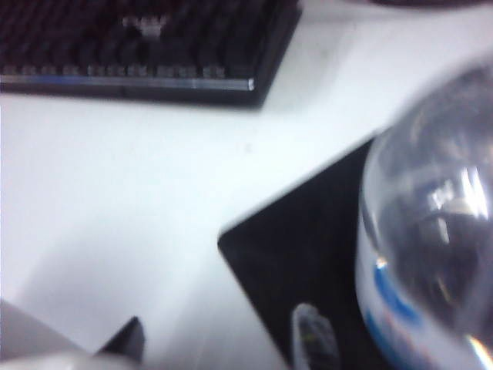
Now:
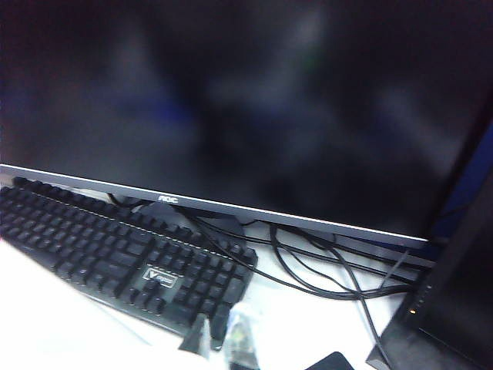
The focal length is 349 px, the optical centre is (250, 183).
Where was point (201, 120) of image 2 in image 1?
out of view
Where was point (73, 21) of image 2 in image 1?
out of view
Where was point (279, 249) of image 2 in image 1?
out of view
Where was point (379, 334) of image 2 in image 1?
out of view
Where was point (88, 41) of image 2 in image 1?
out of view
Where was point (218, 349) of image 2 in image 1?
[252, 87]
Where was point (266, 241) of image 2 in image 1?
out of view
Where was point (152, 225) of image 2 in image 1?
out of view
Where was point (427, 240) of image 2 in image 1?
out of view
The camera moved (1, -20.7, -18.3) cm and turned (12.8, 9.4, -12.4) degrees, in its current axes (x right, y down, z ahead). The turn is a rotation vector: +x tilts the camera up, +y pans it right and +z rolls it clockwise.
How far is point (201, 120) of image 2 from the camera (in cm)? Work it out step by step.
In image 1: out of view, so can't triangulate
Estimated depth ~ 36.5 cm
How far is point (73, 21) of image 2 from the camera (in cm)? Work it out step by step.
In image 1: out of view, so can't triangulate
Estimated depth ~ 32.8 cm
